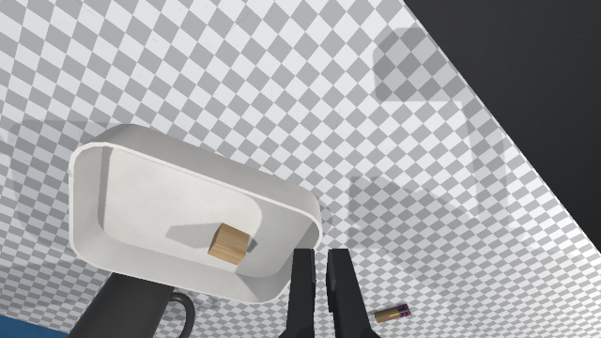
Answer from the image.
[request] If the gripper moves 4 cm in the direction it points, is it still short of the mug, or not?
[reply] yes
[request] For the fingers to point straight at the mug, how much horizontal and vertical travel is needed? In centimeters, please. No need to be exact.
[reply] left by 18 / down by 15
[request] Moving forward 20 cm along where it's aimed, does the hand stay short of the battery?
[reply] no
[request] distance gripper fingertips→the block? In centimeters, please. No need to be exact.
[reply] 16
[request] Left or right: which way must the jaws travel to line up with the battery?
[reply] right
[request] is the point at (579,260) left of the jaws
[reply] no
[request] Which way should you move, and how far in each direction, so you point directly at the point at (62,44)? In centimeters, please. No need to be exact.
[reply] left by 18 / up by 9
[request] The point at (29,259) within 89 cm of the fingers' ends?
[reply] yes
